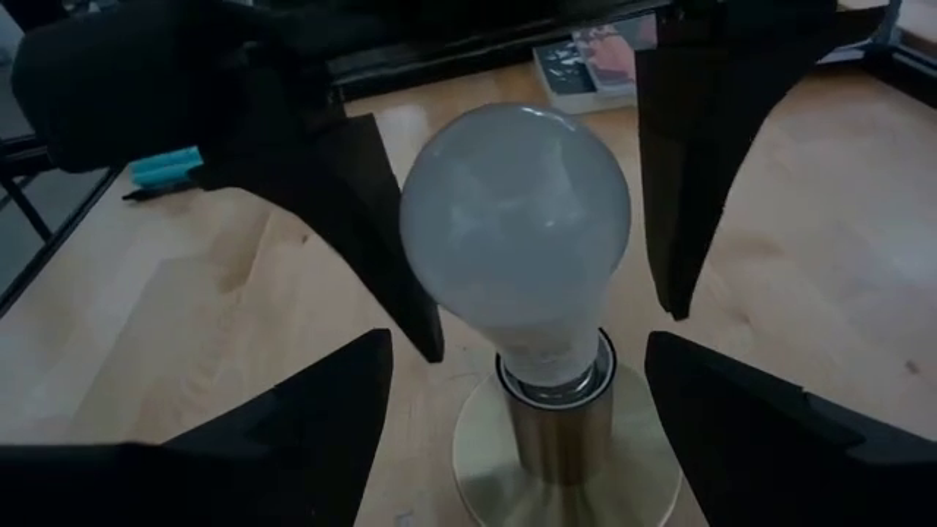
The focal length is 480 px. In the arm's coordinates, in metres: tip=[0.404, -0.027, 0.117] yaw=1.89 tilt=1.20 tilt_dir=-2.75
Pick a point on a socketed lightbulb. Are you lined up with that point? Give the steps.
Socketed lightbulb: at (516, 221)
Going straight down, the gripper lands: below the picture
Gap right in the picture ≈ 0.004 m
Gap up in the picture ≈ 0.018 m
Picture right, in the arm's axes = (cos(yaw), sin(yaw)) = (cos(1.89), sin(1.89)) = (-0.314, 0.949)
Picture up, in the arm's axes = (-sin(yaw), cos(yaw)) = (-0.949, -0.314)
Move = gap right × picture right + gap up × picture up = 0.004 × (-0.314, 0.949) + 0.018 × (-0.949, -0.314) = (-0.018, -0.002) m
Goal = tip + move = (0.404, -0.027) + (-0.018, -0.002) = (0.386, -0.029) m
Distance to move = √((-0.018)² + (-0.002)²) = 0.018 m
Lined up (within 0.02 m)? 0.018 < 0.02, so yes
